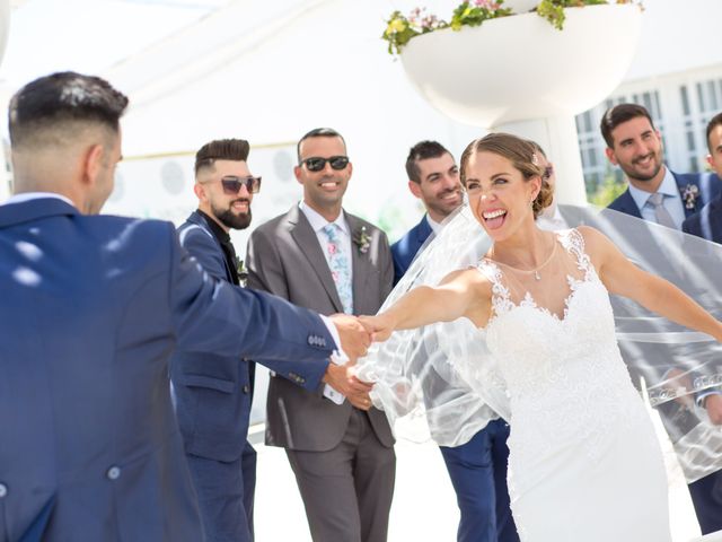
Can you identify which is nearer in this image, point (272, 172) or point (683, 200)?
point (683, 200)

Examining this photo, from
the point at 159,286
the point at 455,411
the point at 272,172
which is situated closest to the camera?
the point at 159,286

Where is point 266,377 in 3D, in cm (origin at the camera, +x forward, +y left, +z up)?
(936, 78, -88)

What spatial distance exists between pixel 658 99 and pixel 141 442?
10.9 m

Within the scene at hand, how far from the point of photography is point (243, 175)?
16.2ft

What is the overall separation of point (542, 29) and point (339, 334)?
2091mm

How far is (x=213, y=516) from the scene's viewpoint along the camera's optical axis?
4.54 meters

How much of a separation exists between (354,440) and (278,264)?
31.7 inches

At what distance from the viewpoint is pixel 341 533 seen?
181 inches

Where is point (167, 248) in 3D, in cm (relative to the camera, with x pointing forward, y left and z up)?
(247, 42, 5)

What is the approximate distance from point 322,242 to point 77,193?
250cm

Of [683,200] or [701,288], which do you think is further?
[683,200]

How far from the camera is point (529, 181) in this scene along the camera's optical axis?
12.1ft

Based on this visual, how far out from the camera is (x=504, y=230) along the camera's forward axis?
3621 mm

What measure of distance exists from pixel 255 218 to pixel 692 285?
17.4 feet

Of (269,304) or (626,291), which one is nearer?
(269,304)

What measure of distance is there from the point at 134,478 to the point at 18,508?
0.82ft

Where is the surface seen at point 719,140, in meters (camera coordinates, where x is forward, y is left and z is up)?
(4.95, -1.56, 0.57)

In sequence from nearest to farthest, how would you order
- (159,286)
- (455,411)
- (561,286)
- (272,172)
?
(159,286) < (561,286) < (455,411) < (272,172)

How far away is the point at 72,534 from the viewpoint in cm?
237

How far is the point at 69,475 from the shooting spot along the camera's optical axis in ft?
7.73

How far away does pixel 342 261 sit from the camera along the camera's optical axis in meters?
4.93

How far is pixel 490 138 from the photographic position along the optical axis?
144 inches
